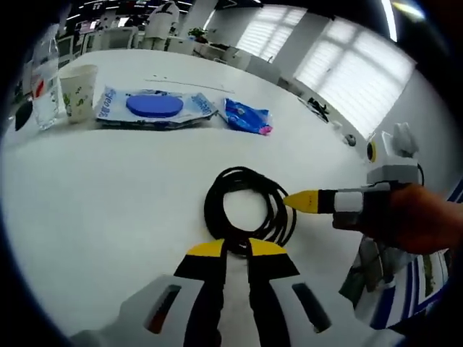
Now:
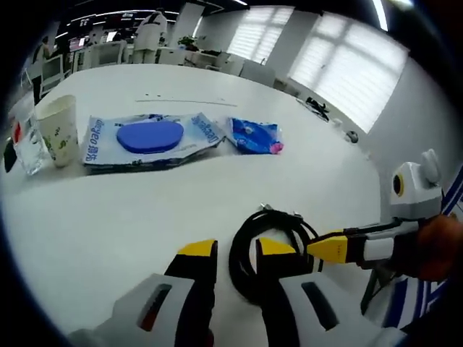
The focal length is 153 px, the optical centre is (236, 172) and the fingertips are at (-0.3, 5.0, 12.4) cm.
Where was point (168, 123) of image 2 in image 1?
[171, 98]
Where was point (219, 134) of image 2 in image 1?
[212, 108]
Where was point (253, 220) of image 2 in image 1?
[229, 174]
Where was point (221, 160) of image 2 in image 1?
[212, 131]
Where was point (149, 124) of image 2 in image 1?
[154, 97]
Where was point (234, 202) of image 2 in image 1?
[219, 162]
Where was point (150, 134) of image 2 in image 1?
[154, 104]
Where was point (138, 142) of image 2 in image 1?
[144, 108]
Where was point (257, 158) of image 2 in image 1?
[245, 135]
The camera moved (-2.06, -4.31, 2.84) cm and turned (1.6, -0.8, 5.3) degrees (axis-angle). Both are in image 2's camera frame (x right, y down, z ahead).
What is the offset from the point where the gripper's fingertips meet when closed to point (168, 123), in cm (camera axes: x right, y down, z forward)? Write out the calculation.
In image 1: (171, 98)
Lens distortion: too large to triangulate
Depth by eye ≈ 23.1 cm
Right of the camera ≈ -11.4 cm
Down from the camera ≈ -8.3 cm
From the fingertips = (right, down, depth) - fingertips = (-11.4, -8.3, 23.1) - (-0.3, 5.0, 12.4) = (-11.1, -13.3, 10.7) cm
If I closed now, would that point be between the fingertips? no
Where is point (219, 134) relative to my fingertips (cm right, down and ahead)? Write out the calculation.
In image 1: (212, 108)
Lens distortion: too large to triangulate
Depth by eye ≈ 22.7 cm
Right of the camera ≈ -2.6 cm
Down from the camera ≈ -5.8 cm
From the fingertips = (right, down, depth) - fingertips = (-2.6, -5.8, 22.7) - (-0.3, 5.0, 12.4) = (-2.3, -10.8, 10.3) cm
If I closed now, would that point be between the fingertips? no
